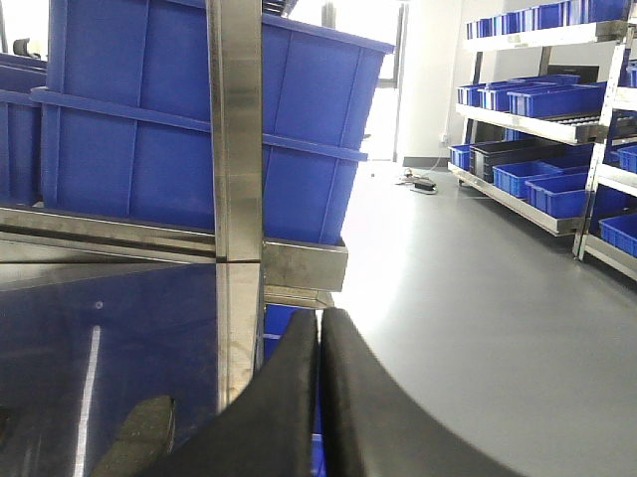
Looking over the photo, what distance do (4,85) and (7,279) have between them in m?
0.407

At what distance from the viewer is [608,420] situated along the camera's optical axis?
2.006m

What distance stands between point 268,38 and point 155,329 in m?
0.403

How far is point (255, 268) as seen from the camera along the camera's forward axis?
2.016 ft

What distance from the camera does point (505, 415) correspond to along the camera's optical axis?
6.580 feet

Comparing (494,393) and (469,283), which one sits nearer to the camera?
(494,393)

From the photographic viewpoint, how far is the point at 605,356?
96.86 inches

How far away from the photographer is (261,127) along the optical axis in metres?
0.610

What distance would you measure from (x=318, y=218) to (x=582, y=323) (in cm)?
250.2

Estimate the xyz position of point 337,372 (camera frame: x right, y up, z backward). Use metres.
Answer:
(0.003, -0.027, -0.088)

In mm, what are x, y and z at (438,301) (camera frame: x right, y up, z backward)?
(700, -462, -2873)

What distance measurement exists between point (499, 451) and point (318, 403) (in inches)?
72.96

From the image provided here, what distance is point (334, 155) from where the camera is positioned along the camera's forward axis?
73.6 cm

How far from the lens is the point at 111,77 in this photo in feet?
2.141

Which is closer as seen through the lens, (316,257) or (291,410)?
(291,410)

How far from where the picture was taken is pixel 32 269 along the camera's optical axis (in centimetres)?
60.3

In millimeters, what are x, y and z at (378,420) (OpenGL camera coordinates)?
(9, -28, -71)

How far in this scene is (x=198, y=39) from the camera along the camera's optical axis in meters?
0.644

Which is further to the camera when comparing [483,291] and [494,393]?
[483,291]

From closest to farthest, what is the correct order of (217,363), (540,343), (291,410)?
1. (291,410)
2. (217,363)
3. (540,343)

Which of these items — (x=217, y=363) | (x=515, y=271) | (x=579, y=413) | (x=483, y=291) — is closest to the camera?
(x=217, y=363)

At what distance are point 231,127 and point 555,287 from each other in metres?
3.073

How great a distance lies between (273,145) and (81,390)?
1.401ft
